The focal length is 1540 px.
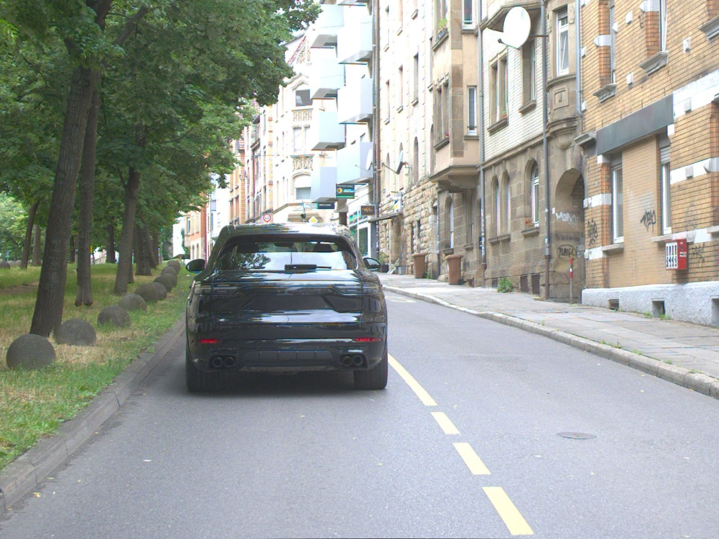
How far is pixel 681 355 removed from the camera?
747 inches

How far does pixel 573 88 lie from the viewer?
112ft

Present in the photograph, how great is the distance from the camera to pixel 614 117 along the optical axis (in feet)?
103

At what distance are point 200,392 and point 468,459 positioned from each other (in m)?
4.27

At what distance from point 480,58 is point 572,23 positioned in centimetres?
1105

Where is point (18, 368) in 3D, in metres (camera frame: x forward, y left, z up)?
(16.04, 3.54, -1.03)

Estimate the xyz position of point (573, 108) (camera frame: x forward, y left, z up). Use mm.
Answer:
(34197, -4766, 3566)

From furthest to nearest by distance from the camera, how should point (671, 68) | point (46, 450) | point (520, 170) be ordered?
point (520, 170)
point (671, 68)
point (46, 450)

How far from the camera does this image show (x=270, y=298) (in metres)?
14.1

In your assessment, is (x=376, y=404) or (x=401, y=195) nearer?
(x=376, y=404)

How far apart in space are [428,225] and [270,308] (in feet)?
151

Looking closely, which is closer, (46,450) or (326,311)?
(46,450)

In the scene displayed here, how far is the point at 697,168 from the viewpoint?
25513 mm

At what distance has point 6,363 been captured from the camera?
16.3 metres

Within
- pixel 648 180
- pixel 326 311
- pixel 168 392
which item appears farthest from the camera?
pixel 648 180

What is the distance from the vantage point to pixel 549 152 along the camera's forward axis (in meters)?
37.7

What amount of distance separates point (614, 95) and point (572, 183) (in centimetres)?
472

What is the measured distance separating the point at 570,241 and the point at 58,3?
21.9 metres

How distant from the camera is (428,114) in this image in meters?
60.1

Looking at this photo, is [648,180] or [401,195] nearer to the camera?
[648,180]

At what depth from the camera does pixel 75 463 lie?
417 inches

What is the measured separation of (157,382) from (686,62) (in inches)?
520

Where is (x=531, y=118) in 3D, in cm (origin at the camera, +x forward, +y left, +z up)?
(3981, -447, 387)
